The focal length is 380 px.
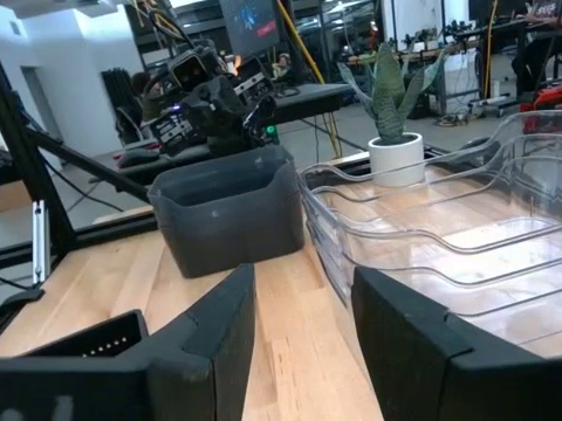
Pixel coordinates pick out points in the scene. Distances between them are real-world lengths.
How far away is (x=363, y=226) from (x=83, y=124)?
4.814 meters

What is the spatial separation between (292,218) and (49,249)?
0.420 meters

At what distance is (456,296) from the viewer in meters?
0.357

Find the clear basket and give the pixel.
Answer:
(486, 244)

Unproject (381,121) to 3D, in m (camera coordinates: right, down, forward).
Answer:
(0.168, -0.150, 0.641)

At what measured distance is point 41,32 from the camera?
13.603ft

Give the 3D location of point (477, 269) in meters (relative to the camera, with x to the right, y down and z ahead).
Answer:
(0.201, 0.061, 0.391)

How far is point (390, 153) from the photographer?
2.077 ft

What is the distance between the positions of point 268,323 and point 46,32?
5039 mm

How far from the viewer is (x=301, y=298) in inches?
16.41

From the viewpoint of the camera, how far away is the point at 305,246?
0.539 m

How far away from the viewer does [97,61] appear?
4304mm

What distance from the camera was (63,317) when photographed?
1.574ft

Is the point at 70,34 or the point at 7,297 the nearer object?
the point at 7,297

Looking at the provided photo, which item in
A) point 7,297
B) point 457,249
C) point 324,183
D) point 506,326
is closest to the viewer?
point 506,326

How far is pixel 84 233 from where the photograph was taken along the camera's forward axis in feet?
2.336

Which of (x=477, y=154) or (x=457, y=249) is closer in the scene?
(x=457, y=249)

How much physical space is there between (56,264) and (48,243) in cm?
4.6
